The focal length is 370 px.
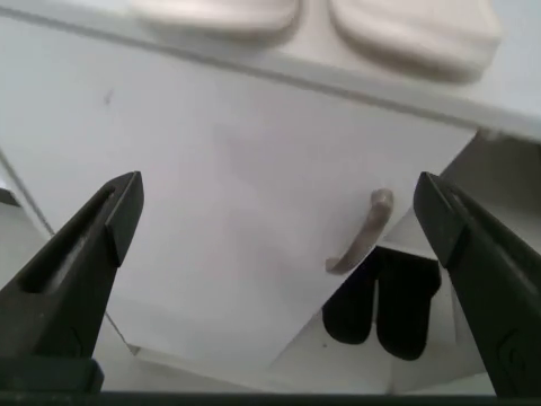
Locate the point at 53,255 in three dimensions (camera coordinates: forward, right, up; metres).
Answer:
(0.081, -0.049, -0.012)

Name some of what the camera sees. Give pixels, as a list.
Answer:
- door handle (363, 234)

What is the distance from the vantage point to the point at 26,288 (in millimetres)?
73

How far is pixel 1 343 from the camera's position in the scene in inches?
2.36

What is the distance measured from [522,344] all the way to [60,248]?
101 mm

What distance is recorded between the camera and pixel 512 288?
79 mm

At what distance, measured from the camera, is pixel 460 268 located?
101mm

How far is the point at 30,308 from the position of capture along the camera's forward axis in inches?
2.62

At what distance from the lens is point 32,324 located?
6.3cm

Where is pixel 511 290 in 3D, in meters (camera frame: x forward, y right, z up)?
(0.079, 0.051, -0.018)

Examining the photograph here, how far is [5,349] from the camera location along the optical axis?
0.059 m

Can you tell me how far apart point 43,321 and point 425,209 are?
0.359ft

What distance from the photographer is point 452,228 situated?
10.4 cm
